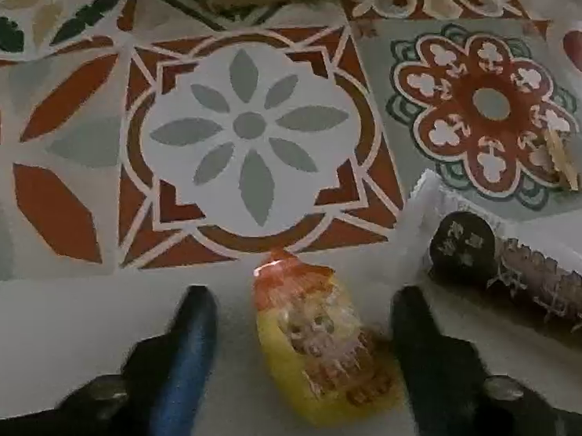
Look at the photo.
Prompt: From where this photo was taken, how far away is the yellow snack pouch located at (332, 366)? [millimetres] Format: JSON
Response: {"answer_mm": 106}

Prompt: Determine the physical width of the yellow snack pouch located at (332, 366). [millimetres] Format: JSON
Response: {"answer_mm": 25}

